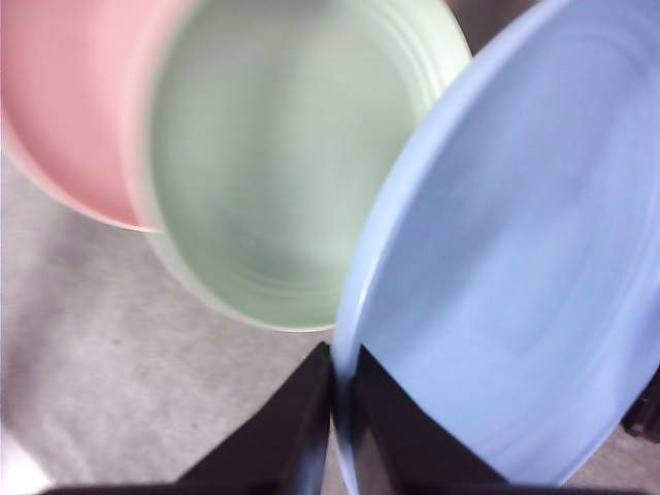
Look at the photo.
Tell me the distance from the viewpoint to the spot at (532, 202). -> 0.163 metres.
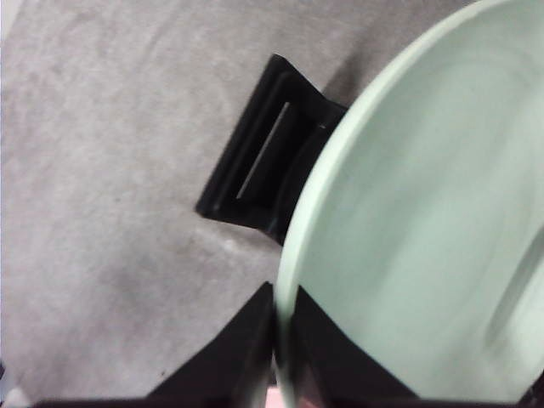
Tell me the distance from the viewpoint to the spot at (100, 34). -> 0.440 metres.
